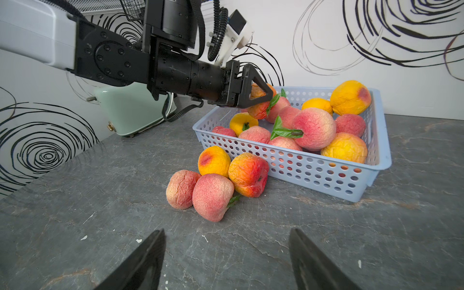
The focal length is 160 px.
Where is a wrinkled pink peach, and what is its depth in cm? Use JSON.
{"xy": [213, 190], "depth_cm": 24.1}
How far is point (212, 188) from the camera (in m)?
0.243
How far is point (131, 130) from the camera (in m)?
0.566
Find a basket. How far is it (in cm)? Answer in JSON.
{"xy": [337, 177], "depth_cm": 24.2}
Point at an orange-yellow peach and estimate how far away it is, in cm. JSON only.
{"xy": [249, 168], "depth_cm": 26.6}
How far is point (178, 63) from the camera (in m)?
0.236
